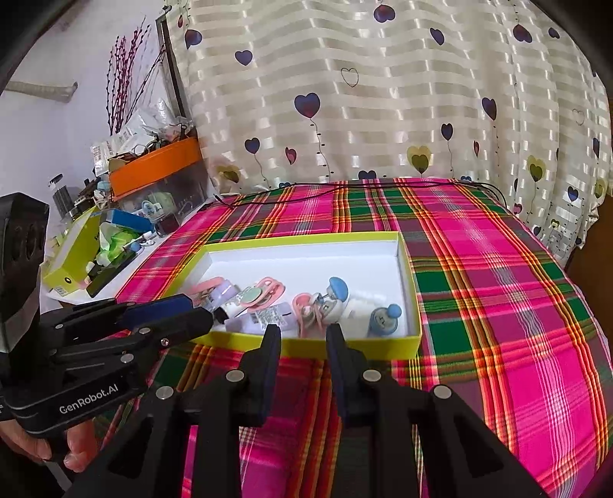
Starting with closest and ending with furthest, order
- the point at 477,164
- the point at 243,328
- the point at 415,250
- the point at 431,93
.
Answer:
the point at 243,328 < the point at 415,250 < the point at 431,93 < the point at 477,164

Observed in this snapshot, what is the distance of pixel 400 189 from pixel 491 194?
238 mm

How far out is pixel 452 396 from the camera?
62mm

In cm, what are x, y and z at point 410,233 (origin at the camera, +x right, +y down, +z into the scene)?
(16.1, -5.2, 32.8)

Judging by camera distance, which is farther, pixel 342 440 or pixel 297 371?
pixel 297 371

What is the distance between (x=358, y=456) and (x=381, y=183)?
536 mm

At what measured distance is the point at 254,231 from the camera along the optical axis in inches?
16.94

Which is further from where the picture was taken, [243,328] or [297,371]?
[243,328]

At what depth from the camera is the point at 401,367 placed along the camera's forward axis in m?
0.174

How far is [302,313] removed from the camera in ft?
0.722

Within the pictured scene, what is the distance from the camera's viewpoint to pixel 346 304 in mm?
229

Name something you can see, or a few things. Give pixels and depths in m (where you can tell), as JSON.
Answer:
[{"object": "orange bin", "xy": [153, 165], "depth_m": 0.468}, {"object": "shallow yellow-green box", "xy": [307, 238], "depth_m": 0.303}, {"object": "black cable", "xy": [343, 186]}]

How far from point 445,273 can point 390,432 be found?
0.809ft

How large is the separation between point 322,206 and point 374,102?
30.9 cm

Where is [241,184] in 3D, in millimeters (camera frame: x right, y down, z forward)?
(-187, -249, 647)

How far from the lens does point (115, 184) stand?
51.8 cm

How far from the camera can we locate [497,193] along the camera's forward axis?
0.405 meters

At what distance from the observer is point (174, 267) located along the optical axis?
0.384 metres
